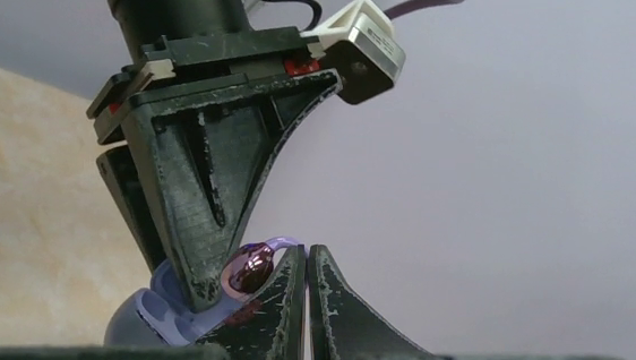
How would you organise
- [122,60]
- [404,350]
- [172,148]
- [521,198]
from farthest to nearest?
[122,60] → [521,198] → [172,148] → [404,350]

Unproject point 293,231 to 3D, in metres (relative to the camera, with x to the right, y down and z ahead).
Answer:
(-0.036, 0.077, 0.729)

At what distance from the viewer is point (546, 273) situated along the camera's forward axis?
1.855ft

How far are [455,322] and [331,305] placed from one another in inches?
21.83

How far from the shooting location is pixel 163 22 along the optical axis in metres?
0.21

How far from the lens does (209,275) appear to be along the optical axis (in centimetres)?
19.3

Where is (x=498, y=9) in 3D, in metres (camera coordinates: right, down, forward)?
(0.230, -0.217, 0.624)

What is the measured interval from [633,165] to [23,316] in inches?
24.92

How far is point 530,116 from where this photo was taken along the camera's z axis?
593mm

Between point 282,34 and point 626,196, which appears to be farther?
point 626,196

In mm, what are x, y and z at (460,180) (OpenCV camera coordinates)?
(182, 1, 626)

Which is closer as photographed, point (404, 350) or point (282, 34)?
point (404, 350)

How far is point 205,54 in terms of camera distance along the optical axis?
193 mm

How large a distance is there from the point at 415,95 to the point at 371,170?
11.8cm

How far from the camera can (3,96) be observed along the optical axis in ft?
1.94

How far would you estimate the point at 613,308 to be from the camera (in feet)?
1.74

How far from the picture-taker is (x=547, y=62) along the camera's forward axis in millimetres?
590

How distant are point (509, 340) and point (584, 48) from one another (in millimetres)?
356

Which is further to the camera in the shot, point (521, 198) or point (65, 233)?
point (521, 198)

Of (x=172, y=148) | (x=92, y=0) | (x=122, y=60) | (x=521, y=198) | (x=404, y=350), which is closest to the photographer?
(x=404, y=350)

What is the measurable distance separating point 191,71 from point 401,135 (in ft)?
1.66

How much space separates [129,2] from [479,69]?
0.51 meters

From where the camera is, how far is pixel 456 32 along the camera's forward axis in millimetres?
643
